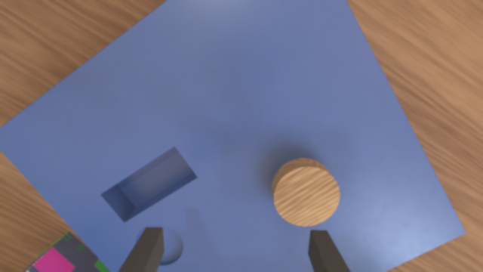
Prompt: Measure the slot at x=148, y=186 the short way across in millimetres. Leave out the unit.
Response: 23

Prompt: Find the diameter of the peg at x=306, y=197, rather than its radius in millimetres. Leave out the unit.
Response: 35

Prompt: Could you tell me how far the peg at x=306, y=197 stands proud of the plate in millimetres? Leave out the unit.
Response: 13

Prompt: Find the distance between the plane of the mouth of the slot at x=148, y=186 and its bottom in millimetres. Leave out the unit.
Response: 18

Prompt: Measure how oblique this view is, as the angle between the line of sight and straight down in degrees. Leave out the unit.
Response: 15

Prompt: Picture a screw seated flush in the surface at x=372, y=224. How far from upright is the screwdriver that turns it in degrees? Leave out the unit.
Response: 0

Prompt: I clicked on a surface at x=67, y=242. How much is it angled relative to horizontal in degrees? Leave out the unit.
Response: 90

